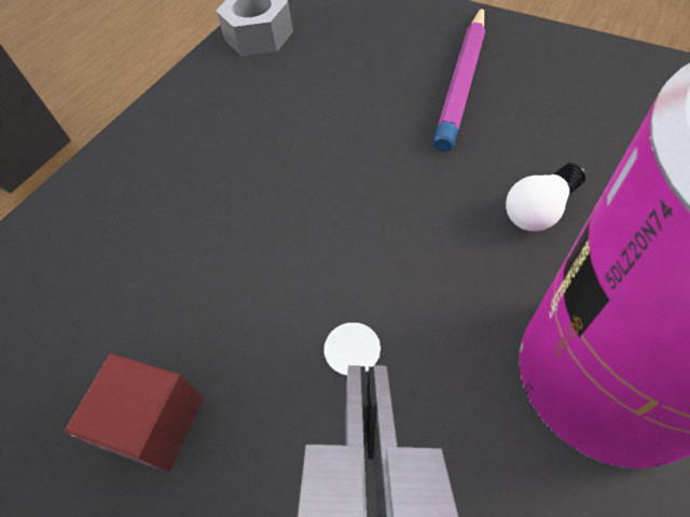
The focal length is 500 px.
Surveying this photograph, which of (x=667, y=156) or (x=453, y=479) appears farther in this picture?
(x=453, y=479)

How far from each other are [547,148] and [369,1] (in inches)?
6.53

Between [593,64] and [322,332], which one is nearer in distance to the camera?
[322,332]

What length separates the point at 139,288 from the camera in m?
0.224

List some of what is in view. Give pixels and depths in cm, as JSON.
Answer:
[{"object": "coin", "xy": [352, 347], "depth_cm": 19.9}, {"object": "pencil", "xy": [459, 85], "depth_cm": 26.5}, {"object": "block", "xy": [137, 411], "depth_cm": 16.4}, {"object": "bulb", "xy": [542, 197], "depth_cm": 20.5}, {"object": "nut", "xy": [257, 29], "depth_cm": 29.5}]

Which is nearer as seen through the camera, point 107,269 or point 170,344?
point 170,344

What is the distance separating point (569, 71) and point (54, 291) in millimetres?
291

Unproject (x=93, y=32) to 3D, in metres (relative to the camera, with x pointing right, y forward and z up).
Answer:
(-0.957, 1.885, 0.859)

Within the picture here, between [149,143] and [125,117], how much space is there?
2.9 centimetres

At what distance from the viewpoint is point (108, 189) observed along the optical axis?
10.15 inches

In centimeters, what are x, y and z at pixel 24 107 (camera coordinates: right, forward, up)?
(-90.2, 139.4, 42.6)

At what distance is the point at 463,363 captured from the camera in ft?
0.636

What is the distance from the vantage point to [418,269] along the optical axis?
218mm

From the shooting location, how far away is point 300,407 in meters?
0.189

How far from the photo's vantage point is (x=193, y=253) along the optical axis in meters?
0.232

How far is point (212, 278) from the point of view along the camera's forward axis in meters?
0.223

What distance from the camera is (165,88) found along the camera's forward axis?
0.979ft

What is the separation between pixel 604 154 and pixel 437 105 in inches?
3.50
